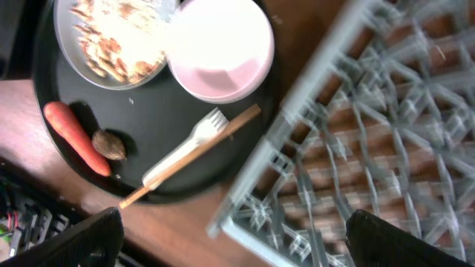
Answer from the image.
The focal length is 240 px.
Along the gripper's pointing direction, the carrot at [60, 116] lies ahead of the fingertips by 25.2 cm.
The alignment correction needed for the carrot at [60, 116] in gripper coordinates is 25.5 cm left and 5.0 cm down.
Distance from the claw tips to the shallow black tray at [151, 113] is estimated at 28.5 cm.
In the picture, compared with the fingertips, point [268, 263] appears lower.
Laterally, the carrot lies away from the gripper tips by 25.5 cm left.
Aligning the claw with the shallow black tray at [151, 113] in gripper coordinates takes 12.3 cm left and 4.7 cm down.
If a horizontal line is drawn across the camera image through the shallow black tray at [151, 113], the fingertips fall below it.
